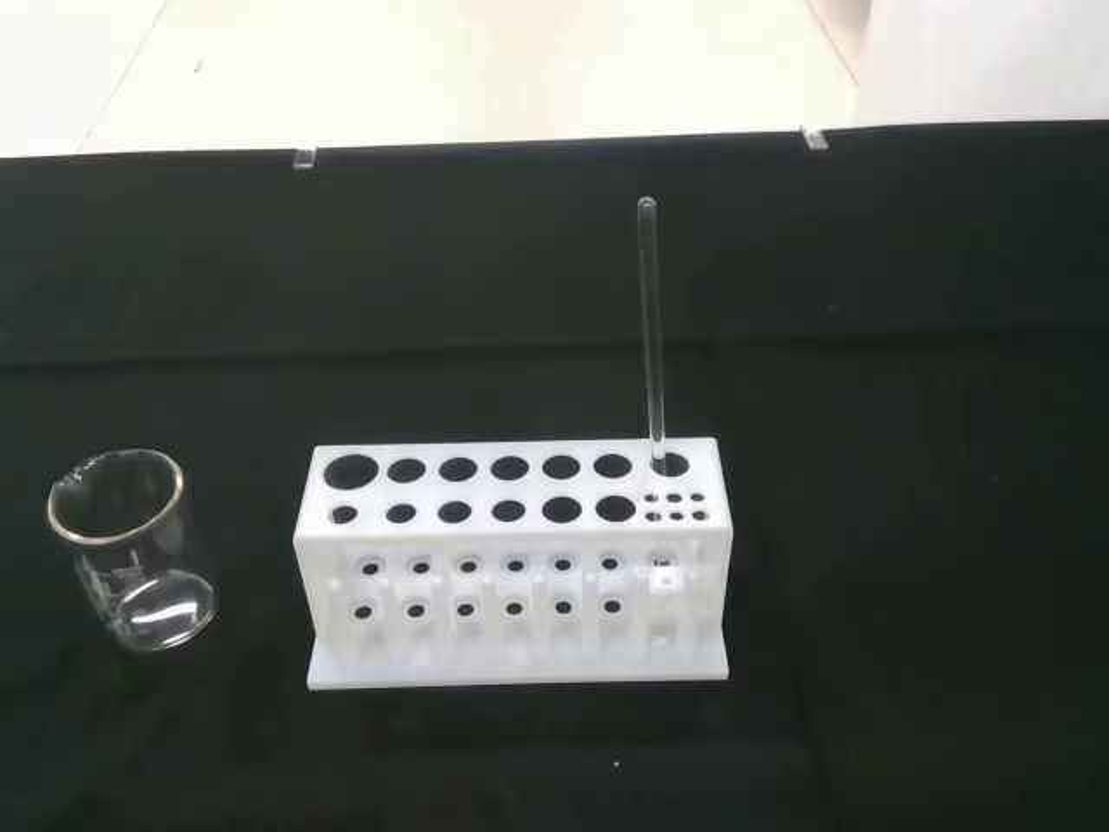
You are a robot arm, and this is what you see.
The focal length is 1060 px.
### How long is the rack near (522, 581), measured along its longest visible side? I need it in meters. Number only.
0.228

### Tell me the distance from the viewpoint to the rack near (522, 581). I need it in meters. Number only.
0.568

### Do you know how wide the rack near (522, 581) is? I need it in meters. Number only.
0.132

